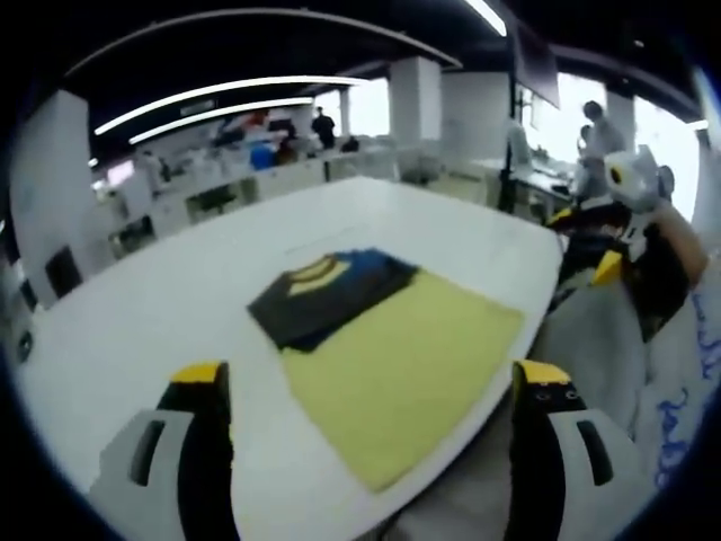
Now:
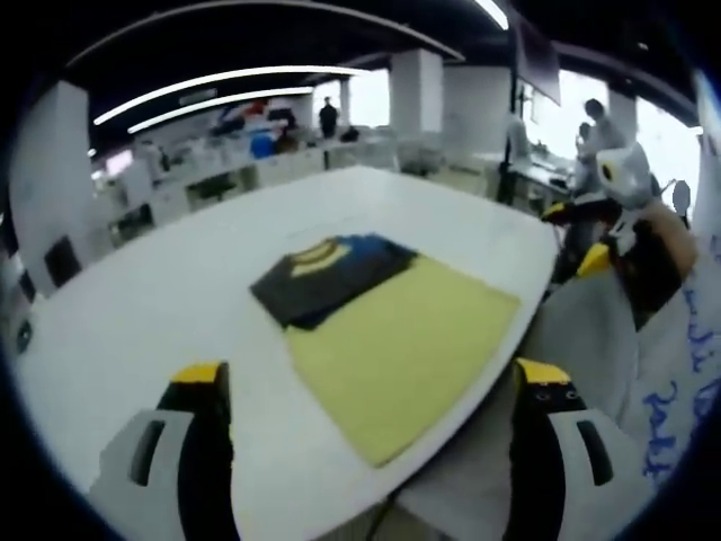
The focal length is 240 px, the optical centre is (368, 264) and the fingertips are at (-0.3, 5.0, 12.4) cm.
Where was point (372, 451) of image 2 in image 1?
[371, 476]
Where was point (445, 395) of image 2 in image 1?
[447, 417]
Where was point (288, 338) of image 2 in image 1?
[285, 360]
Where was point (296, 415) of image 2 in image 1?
[294, 438]
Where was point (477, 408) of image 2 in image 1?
[480, 429]
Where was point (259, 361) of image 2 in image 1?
[256, 382]
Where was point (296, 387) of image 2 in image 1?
[294, 409]
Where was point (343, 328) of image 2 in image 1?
[341, 349]
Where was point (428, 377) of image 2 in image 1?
[429, 399]
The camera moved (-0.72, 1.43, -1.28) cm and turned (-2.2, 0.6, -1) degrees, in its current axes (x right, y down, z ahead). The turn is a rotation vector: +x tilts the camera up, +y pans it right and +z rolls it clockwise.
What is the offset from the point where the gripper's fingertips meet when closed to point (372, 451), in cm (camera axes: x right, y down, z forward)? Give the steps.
In image 1: (371, 476)
Lens distortion: too large to triangulate
Depth: about 20.3 cm
Right of the camera: about 0.5 cm
Down from the camera: about 20.3 cm
Offset = (right, down, depth) - fingertips = (0.5, 20.3, 20.3) - (-0.3, 5.0, 12.4) = (0.8, 15.3, 7.9) cm
Between the fingers? no
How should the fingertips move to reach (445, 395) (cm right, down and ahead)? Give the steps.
In image 1: (447, 417)
Lens distortion: too large to triangulate
Depth: about 25.9 cm
Right of the camera: about 9.7 cm
Down from the camera: about 16.4 cm
Offset = (right, down, depth) - fingertips = (9.7, 16.4, 25.9) - (-0.3, 5.0, 12.4) = (10.0, 11.4, 13.5) cm
Between the fingers? no
